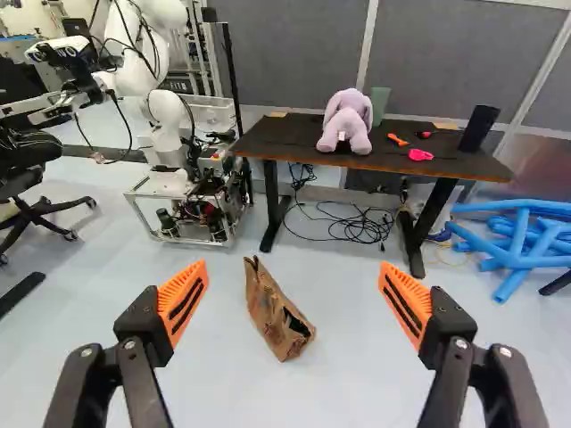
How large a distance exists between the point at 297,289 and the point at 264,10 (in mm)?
1452

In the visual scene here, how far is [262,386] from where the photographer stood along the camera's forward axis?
81.1 cm

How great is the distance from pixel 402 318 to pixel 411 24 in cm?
145.5

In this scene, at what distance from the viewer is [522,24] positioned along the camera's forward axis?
0.912 metres

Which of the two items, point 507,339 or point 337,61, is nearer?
point 507,339

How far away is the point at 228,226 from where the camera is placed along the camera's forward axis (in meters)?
1.159

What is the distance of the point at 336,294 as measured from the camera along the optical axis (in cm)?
110.5

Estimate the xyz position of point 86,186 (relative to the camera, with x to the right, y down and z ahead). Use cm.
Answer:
(-181.5, -32.9, 184.0)

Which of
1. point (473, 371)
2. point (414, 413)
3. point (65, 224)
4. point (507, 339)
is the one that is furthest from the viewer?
point (65, 224)

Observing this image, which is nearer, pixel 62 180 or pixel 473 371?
pixel 473 371

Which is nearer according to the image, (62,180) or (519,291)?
(519,291)

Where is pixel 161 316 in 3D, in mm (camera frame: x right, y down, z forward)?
(-73, 52, 118)

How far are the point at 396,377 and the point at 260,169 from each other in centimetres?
147.7

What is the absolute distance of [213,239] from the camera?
1245mm

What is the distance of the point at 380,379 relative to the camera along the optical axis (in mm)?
834

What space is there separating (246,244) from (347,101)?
951 mm

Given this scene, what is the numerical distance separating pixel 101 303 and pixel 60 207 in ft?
3.023

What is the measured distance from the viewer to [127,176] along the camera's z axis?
6.473ft

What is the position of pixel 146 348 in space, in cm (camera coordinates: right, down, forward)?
(-7.4, 6.3, 10.7)

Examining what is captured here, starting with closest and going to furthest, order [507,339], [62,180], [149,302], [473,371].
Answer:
[473,371]
[149,302]
[507,339]
[62,180]

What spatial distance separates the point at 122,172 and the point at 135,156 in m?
0.364

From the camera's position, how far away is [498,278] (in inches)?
47.28

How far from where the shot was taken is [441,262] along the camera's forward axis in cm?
128.5
